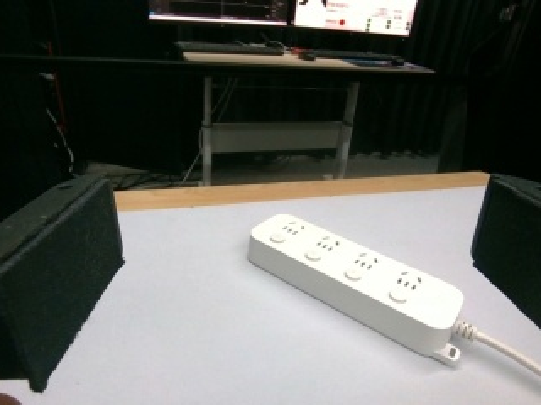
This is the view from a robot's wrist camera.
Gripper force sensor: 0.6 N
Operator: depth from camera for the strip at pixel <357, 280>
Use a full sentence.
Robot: Relative to the camera, the strip at pixel <357, 280> sits at a depth of 13.0 inches.
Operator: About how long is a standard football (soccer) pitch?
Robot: A standard soccer pitch is about 105 metres long.
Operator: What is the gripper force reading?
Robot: 0.6 N
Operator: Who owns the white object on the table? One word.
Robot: Unknown
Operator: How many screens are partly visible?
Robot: Two screens
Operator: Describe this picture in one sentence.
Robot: A white power strip with a cable lies on a pale tabletop between two dark gripper fingers, with a desk and lit screens in the dark background.
